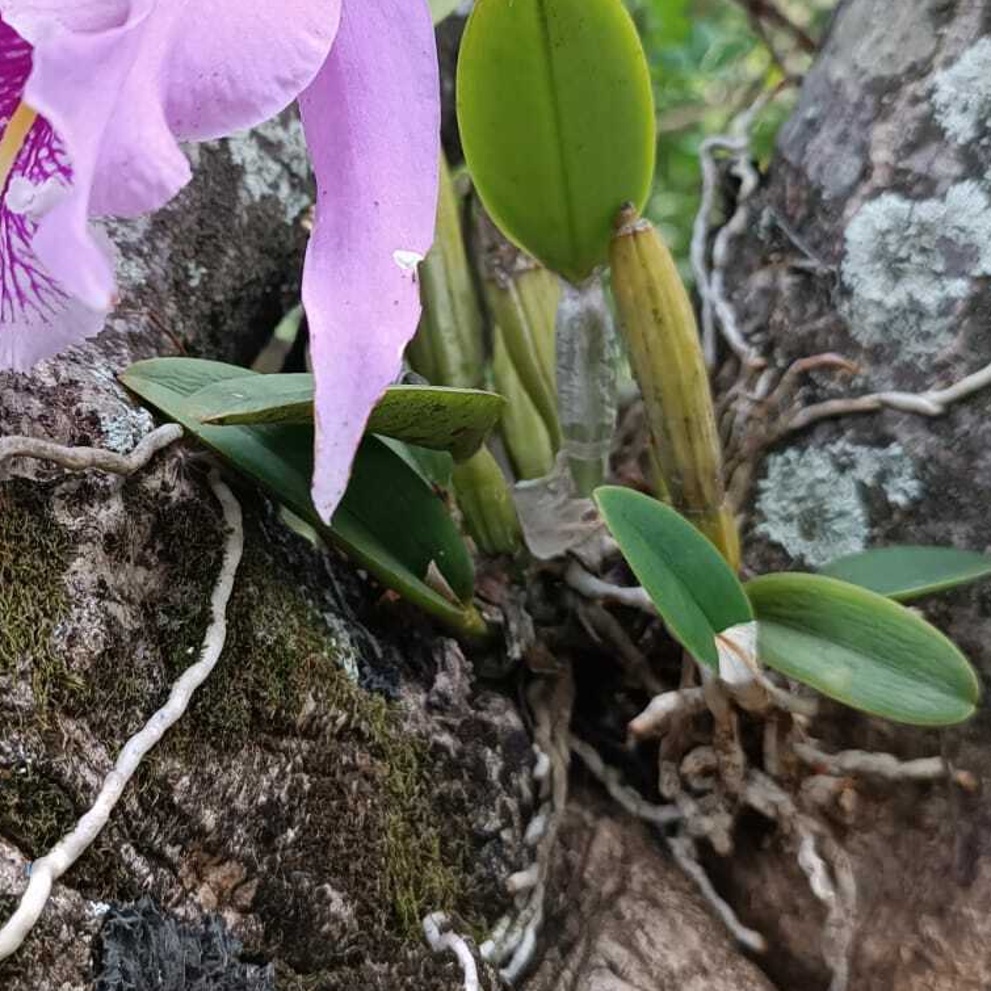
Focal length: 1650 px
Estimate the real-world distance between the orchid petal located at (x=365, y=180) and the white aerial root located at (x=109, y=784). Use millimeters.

Roughly 109 millimetres

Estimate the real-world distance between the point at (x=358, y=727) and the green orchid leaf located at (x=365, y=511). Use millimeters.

Roughly 41 millimetres

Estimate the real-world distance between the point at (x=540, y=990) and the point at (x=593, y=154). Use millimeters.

Roughly 166 millimetres

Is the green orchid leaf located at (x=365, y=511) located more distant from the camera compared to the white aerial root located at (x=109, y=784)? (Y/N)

Y

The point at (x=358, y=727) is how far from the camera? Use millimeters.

Roughly 314 millimetres

